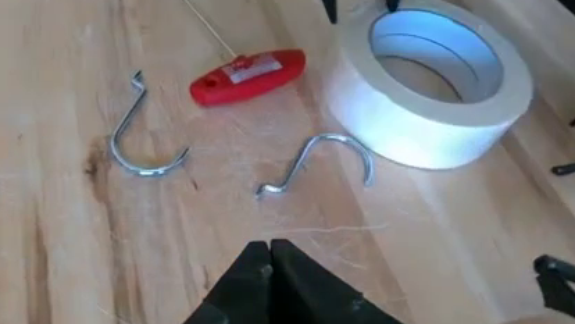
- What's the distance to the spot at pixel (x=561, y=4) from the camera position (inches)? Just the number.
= 16.6
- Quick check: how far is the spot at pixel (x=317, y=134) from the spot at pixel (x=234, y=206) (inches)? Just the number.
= 2.8
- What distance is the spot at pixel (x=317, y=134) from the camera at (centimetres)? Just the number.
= 27.0
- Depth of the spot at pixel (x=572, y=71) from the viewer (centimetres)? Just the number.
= 36.6
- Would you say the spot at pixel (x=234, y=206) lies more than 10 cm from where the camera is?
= yes
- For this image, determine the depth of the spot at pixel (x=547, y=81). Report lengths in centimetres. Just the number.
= 35.2
